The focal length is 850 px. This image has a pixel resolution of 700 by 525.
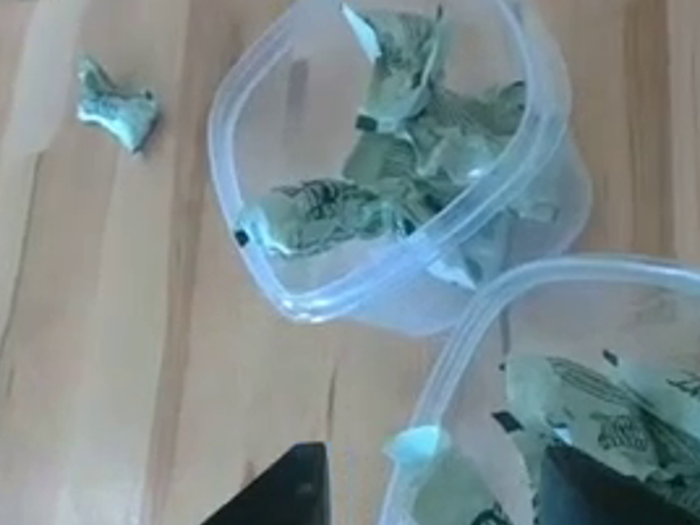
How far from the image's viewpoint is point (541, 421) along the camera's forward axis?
5.95 inches

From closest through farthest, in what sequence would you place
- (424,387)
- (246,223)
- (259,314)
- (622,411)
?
(622,411) → (246,223) → (424,387) → (259,314)

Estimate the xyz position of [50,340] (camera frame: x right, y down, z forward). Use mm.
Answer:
(-120, 32, 338)

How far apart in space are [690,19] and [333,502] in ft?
0.531

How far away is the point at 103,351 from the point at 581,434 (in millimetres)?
212

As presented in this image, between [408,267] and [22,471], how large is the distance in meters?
0.211

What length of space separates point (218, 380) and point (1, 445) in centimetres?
11.7

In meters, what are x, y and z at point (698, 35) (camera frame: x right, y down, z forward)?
(0.090, -0.058, 0.222)

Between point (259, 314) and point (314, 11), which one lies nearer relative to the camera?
point (259, 314)

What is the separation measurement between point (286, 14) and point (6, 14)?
0.217m

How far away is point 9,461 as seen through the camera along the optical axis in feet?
1.079

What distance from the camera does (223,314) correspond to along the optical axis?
28.7cm

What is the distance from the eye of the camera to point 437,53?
200 mm

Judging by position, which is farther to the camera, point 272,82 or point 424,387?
point 272,82

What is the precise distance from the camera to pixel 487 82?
25.4 centimetres

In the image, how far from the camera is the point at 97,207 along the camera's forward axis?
34.9 cm

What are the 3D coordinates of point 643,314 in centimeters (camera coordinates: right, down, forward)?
(7.1, 1.3, 20.4)

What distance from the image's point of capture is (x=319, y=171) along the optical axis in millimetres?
284

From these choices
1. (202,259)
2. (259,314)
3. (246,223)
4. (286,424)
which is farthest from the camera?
(202,259)

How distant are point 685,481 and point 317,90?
0.612 feet

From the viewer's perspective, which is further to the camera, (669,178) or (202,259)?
(202,259)

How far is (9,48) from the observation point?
17.28 inches

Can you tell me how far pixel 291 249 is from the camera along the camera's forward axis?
0.652 feet
